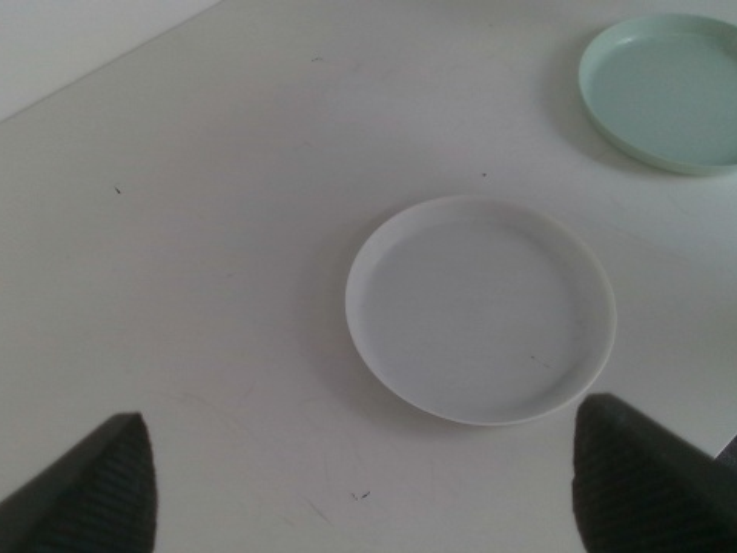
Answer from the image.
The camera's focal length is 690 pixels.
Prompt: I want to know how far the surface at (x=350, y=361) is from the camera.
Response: 49.3 centimeters.

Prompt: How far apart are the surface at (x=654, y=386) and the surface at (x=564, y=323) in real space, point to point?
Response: 7.1 centimeters.

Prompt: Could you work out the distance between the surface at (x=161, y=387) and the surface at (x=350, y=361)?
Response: 13.4 centimeters.

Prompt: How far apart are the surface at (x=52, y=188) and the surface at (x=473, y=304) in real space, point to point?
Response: 37.2 centimeters.

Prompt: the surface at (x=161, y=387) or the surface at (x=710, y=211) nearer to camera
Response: The surface at (x=161, y=387).

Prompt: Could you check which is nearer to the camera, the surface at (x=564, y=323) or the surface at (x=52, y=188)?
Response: The surface at (x=564, y=323).

